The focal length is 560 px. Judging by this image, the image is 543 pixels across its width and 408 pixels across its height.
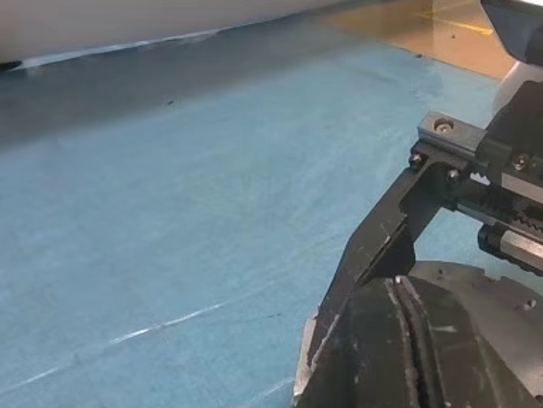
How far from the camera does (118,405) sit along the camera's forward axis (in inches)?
8.19

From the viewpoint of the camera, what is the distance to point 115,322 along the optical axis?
0.25 meters

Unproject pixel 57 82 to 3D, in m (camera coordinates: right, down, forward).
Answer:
(-0.207, -0.117, 0.577)

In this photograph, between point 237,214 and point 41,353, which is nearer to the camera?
point 41,353

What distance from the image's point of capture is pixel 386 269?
0.17 metres

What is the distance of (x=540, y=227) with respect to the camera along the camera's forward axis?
0.16 meters

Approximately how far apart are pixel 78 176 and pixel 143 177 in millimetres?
46

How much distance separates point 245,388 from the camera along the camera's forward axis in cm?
20.8

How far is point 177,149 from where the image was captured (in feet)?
1.35

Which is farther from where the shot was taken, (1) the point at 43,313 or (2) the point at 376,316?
(1) the point at 43,313

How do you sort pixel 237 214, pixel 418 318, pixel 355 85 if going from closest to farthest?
pixel 418 318 → pixel 237 214 → pixel 355 85

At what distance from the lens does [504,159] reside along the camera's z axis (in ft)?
0.48

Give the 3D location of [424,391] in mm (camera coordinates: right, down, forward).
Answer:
(19, 23, 66)

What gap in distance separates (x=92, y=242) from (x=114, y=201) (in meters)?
0.05

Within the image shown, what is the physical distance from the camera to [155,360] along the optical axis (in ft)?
0.74

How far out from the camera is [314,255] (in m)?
0.28

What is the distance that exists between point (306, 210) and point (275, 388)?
13.1 cm

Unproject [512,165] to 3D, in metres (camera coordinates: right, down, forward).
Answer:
(0.065, -0.011, 0.146)

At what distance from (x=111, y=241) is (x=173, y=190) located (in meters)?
0.06

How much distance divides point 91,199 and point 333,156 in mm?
155

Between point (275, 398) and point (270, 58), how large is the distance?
44.2 centimetres

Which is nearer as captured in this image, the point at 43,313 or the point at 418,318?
the point at 418,318

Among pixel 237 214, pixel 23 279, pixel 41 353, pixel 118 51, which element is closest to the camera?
pixel 41 353
